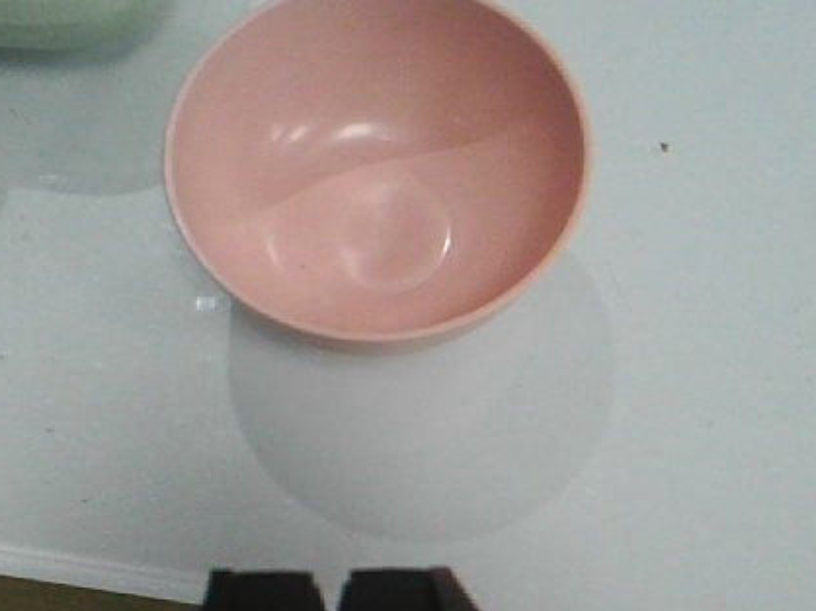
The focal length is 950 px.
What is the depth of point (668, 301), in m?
0.34
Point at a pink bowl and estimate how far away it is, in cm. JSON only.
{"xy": [373, 151], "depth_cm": 35.7}
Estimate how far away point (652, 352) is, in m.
0.33
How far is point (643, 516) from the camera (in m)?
0.31
